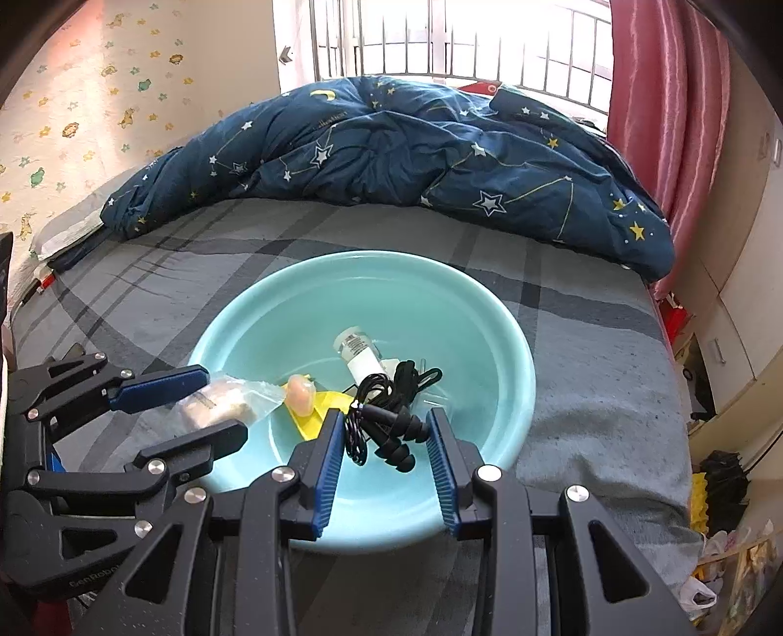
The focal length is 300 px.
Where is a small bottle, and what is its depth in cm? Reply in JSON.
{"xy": [355, 345], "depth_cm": 29.9}
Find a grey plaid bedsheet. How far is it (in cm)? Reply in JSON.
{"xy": [140, 301], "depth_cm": 43.1}
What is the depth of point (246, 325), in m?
0.268
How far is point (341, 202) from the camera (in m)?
0.578
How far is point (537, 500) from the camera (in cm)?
6.7
